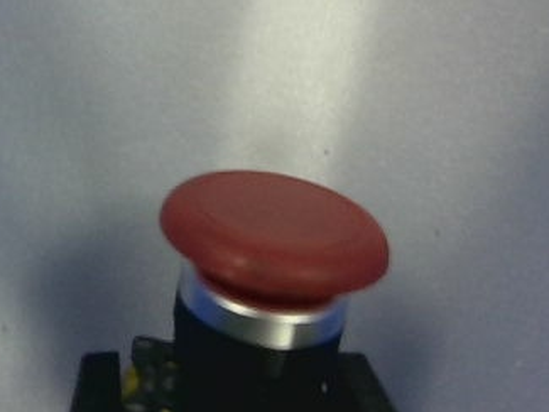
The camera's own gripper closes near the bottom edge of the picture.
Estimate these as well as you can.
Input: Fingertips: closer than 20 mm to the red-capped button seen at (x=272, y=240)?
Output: No
